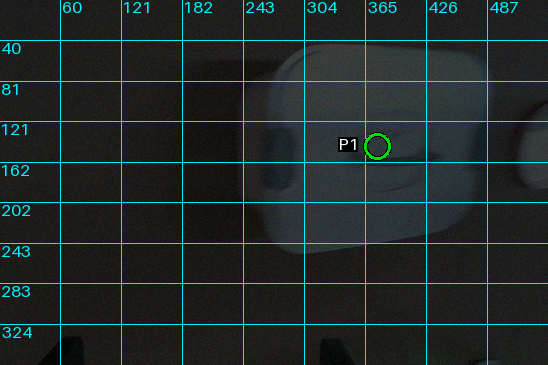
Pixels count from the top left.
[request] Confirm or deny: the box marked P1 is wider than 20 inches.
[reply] Nope.
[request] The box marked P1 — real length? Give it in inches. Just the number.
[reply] 13.4
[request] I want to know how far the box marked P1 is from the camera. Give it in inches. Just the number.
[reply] 18.9
